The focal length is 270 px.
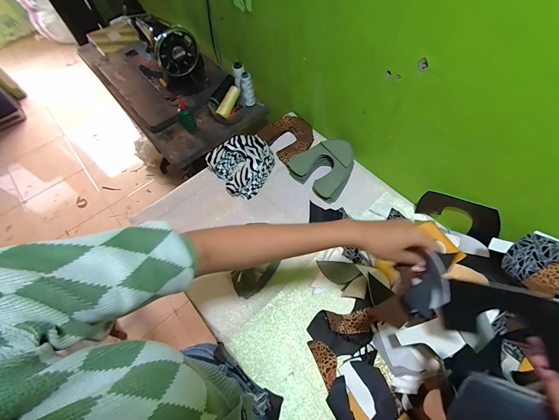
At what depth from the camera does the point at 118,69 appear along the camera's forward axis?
94.5 cm

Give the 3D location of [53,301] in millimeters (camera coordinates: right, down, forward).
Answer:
(-161, 65, 192)

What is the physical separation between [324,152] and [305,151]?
64mm

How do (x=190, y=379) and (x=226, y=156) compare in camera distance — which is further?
(x=226, y=156)

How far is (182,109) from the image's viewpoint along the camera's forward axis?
2.799 ft

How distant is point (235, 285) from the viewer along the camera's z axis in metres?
0.617

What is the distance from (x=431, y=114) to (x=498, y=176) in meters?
0.186

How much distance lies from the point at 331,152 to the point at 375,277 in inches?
14.31

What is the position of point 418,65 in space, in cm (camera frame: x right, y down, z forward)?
(25.9, -26.9, 50.3)

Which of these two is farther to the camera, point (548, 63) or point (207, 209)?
point (207, 209)

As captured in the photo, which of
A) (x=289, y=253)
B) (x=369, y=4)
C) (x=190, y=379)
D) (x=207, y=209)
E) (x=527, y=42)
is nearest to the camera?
(x=190, y=379)

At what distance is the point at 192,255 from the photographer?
1.037 feet

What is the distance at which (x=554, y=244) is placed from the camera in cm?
49.0

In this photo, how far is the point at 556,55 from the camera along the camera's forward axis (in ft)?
1.403

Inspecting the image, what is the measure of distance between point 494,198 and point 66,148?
249.0 centimetres

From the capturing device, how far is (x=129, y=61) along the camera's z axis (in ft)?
3.473

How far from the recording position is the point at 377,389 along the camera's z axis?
53.2 cm

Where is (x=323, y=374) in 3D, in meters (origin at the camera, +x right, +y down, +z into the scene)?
(0.091, 0.341, 0.560)

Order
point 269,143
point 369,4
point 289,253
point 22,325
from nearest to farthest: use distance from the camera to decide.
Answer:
1. point 22,325
2. point 289,253
3. point 369,4
4. point 269,143

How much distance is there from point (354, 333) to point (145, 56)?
126.6 centimetres

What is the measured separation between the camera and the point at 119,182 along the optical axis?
5.718ft

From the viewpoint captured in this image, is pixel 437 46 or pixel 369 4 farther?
pixel 369 4

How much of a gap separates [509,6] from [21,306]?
674mm
